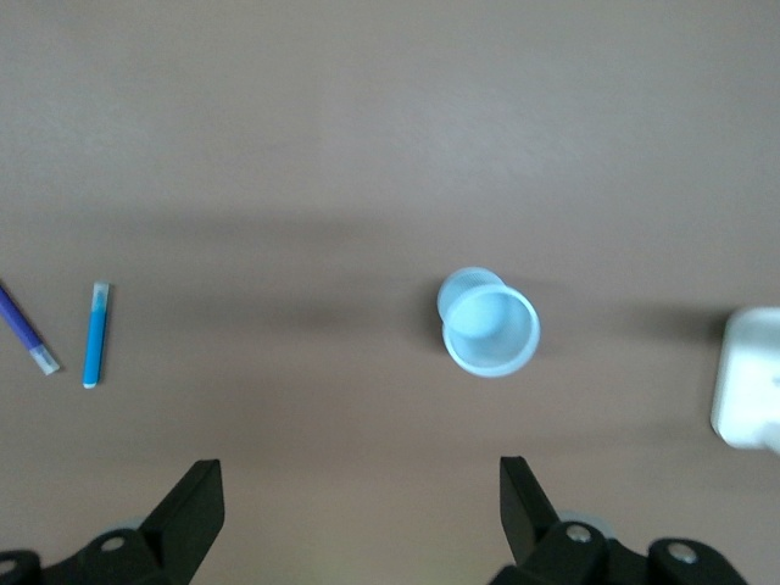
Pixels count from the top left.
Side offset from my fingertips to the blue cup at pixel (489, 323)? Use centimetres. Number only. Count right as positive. 12.6
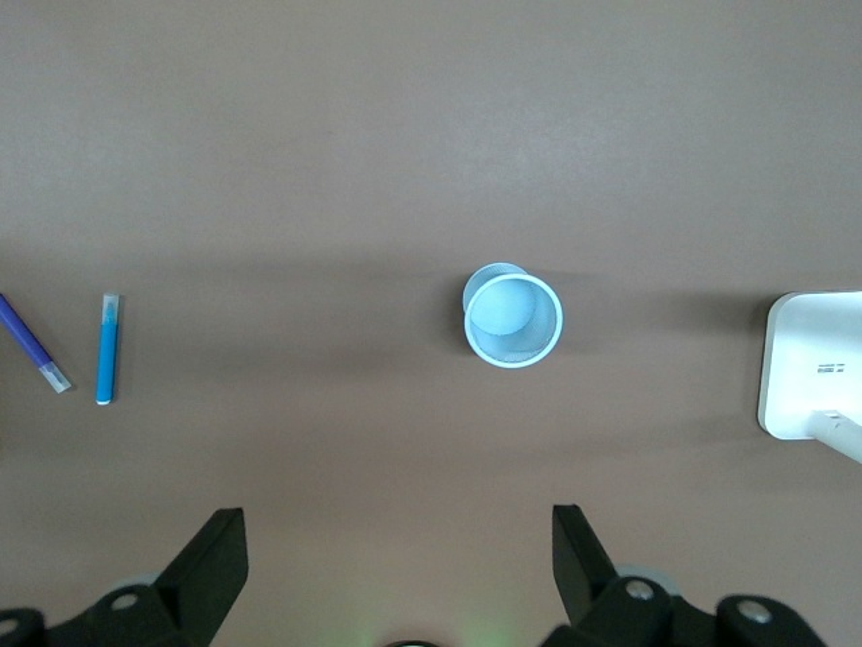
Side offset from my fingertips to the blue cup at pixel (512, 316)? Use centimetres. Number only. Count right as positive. 10.1
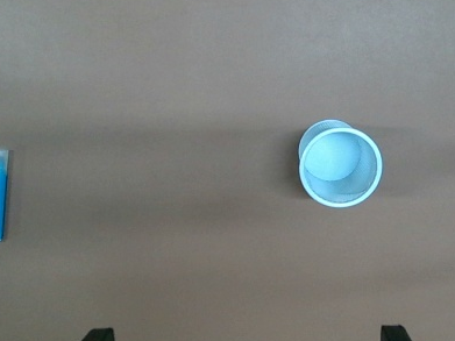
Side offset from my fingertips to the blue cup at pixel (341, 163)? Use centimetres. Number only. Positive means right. 9.6
